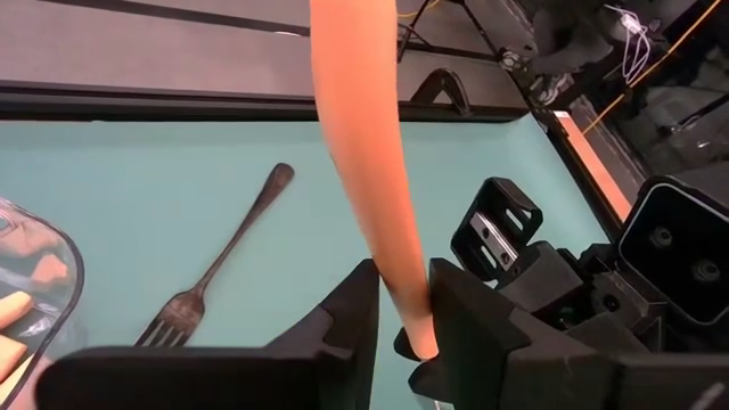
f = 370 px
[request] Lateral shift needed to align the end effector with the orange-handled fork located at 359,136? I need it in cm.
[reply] left: 1.2
